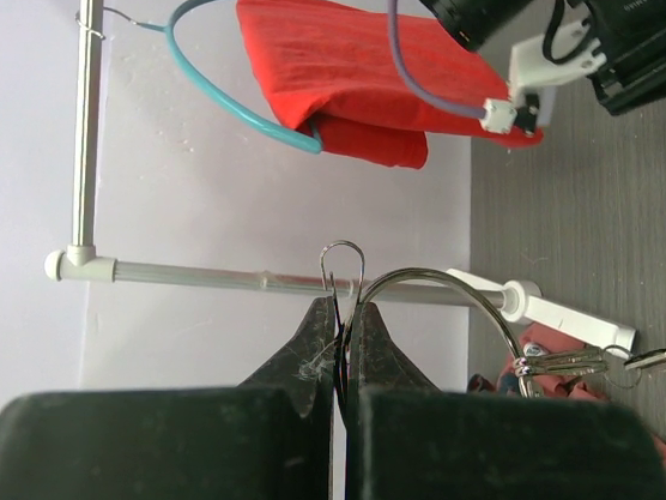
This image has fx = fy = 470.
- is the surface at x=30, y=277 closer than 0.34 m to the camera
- no
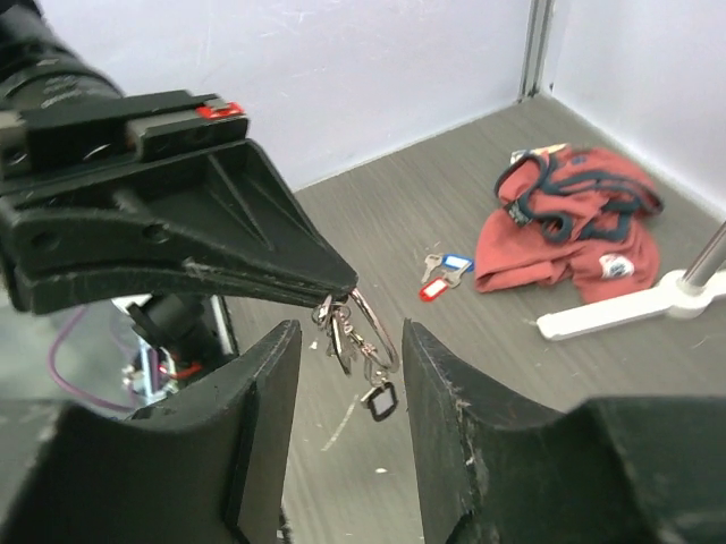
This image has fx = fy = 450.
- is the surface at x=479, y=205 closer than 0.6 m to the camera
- no
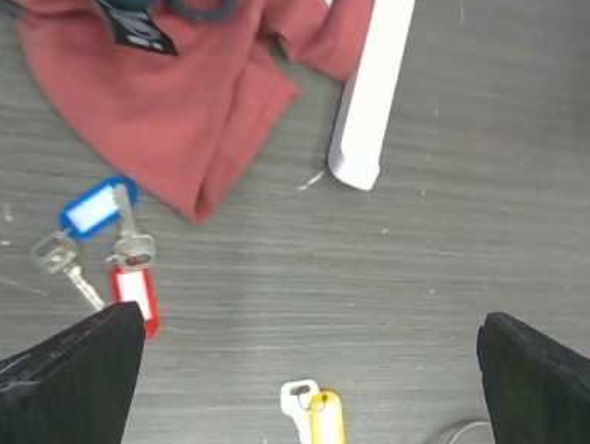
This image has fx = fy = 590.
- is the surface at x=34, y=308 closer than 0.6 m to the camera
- yes
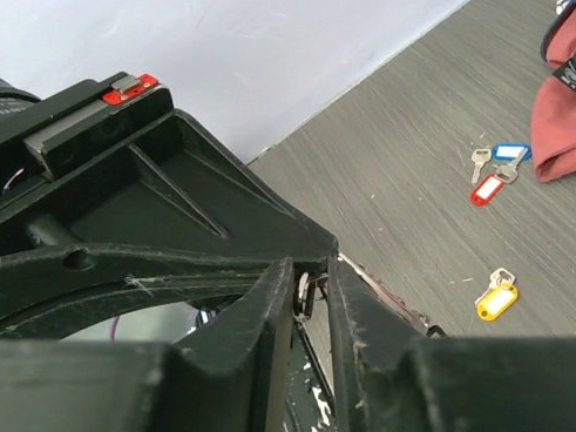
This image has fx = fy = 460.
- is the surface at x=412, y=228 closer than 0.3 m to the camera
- no
